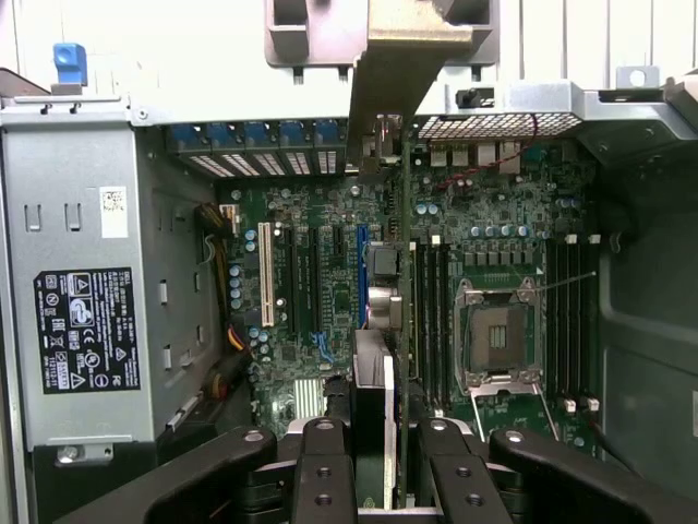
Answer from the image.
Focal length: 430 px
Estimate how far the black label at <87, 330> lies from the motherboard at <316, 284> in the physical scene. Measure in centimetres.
~18.3 centimetres

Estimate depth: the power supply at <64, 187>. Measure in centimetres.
~21.6 centimetres

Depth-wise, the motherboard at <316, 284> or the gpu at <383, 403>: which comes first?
the gpu

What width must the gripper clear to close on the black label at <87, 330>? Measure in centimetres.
~5.0 centimetres

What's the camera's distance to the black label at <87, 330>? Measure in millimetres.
~220 millimetres

